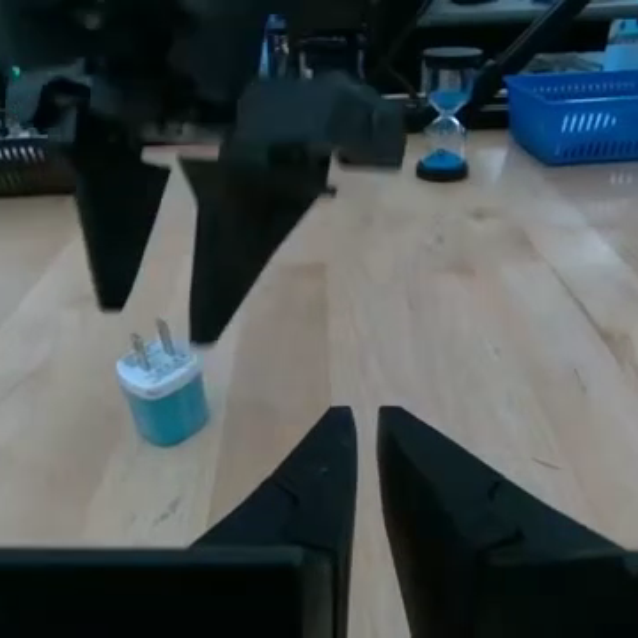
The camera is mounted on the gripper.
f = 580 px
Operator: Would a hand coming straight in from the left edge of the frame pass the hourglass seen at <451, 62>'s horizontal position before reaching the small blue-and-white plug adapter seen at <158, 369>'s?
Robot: no
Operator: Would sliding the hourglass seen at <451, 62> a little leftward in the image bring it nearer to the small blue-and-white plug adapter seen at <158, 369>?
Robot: yes
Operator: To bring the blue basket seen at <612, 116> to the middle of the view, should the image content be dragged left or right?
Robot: left
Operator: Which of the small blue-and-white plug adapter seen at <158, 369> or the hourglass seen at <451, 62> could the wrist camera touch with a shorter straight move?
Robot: the small blue-and-white plug adapter
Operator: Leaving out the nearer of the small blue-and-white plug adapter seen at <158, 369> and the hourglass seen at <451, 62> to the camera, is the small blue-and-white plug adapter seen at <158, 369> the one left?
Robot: no
